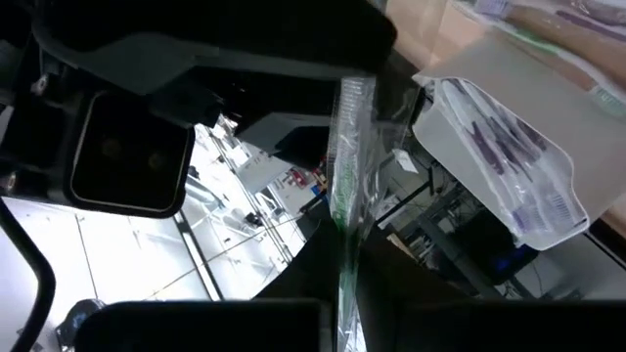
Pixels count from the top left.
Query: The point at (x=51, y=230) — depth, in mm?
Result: 2542
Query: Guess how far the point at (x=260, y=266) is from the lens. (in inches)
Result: 151.0
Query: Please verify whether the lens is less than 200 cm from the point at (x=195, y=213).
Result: no
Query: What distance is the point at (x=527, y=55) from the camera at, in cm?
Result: 27.7
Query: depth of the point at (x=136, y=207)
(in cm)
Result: 13.1
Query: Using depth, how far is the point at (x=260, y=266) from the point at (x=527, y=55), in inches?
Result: 151.3
